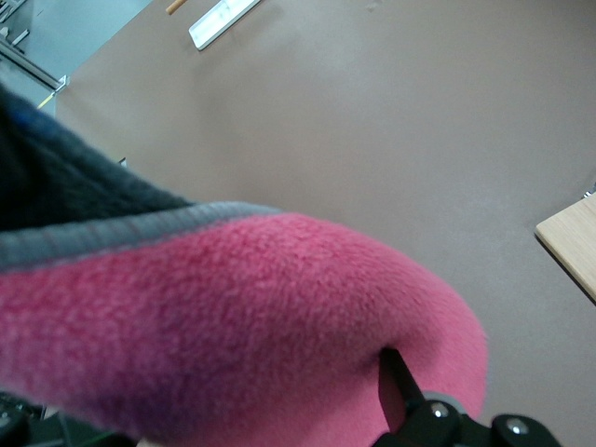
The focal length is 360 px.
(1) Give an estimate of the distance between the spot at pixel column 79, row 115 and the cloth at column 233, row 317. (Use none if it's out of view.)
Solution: 116.2 cm
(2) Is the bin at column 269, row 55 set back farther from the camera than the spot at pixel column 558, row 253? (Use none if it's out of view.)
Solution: none
